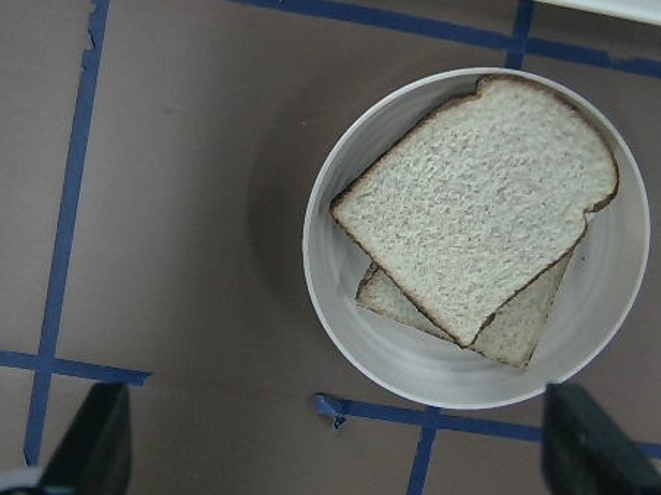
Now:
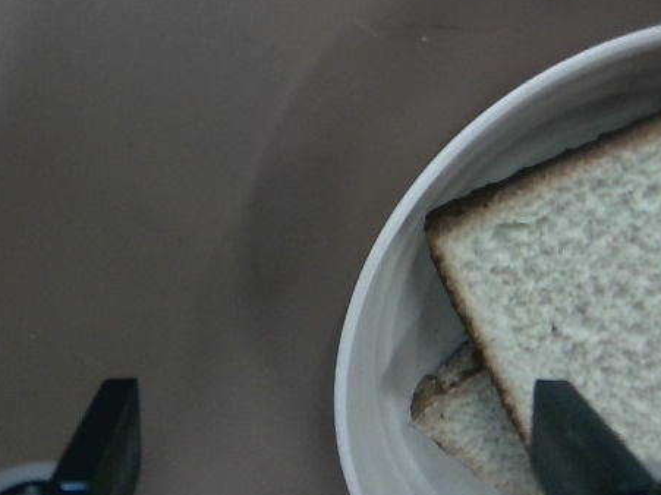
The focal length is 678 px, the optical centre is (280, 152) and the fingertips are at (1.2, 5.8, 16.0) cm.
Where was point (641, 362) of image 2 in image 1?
[438, 237]
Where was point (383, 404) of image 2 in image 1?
[343, 302]
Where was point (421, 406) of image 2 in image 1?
[359, 295]
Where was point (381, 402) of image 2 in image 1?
[341, 300]
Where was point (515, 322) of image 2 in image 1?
[379, 238]
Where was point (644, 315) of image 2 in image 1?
[431, 216]
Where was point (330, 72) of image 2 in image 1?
[264, 151]
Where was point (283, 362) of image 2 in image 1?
[288, 295]
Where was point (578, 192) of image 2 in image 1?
[386, 172]
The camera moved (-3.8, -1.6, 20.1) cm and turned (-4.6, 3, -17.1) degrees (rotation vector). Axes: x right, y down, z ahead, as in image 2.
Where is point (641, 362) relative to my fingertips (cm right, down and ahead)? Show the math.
Same point in image 1: (438, 237)
Lens distortion: small
Without the rotation = (438, 237) rotated by (4.6, -3, 17.1) degrees = (377, 219)
Parallax in x = 377 - 641 = -264 px
Pixels from centre = 377 - 280 = 97 px
Depth = (focal length * move right - pixels from centre * move ahead) / parallax = (678 * (-3.8) - 97 * 20.1) / (-264) = (-2576.4 - 1949.7) / (-264) = -4526.1 / (-264) = 17.1 cm
Right of the camera = (x - centre x) * depth / focal length = (641 - 280) * 17.1 / 678 = 9.1 cm
Down from the camera = (y - centre y) * depth / focal length = (362 - 152) * 17.1 / 678 = 5.3 cm
Offset = (right, down, depth) - fingertips = (9.1, 5.3, 17.1) - (1.2, 5.8, 16.0) = (7.9, -0.5, 1.1) cm
Between the fingers? no
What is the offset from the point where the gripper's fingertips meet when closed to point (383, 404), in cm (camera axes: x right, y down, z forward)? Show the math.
Same point in image 1: (343, 302)
Lens distortion: small
Without the rotation = (343, 302) rotated by (4.6, -3, 17.1) degrees = (269, 253)
Parallax in y = 253 - 404 = -151 px
Pixels from centre = 253 - 152 = 101 px
Depth = (focal length * move down - pixels from centre * move ahead) / parallax = (678 * (-1.6) - 101 * 20.1) / (-151) = (-1084.8 - 2030.1) / (-151) = -3114.9 / (-151) = 20.6 cm
Right of the camera = (x - centre x) * depth / focal length = (383 - 280) * 20.6 / 678 = 3.1 cm
Down from the camera = (y - centre y) * depth / focal length = (404 - 152) * 20.6 / 678 = 7.7 cm
Offset = (right, down, depth) - fingertips = (3.1, 7.7, 20.6) - (1.2, 5.8, 16.0) = (1.9, 1.9, 4.6) cm
Between the fingers? no
